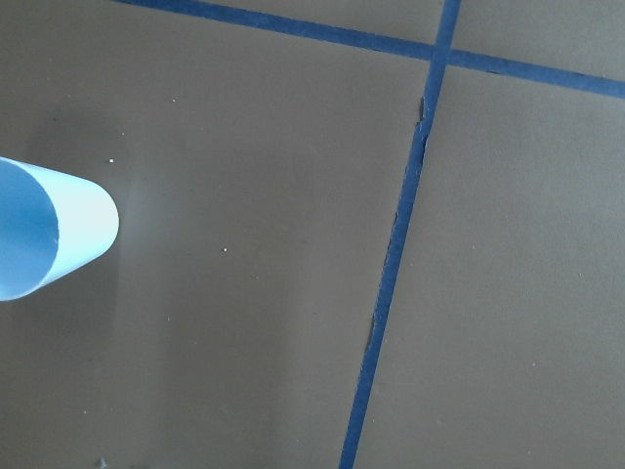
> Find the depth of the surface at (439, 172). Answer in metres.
About 0.304 m.
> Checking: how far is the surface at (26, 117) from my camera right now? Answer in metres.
0.317 m, roughly.
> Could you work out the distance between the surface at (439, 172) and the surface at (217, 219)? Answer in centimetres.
Around 15.6 cm, point to point.
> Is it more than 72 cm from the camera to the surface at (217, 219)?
no
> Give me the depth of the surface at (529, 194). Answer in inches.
The camera is 11.9 in from the surface at (529, 194).
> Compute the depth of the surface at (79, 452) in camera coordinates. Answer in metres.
It's 0.342 m away.
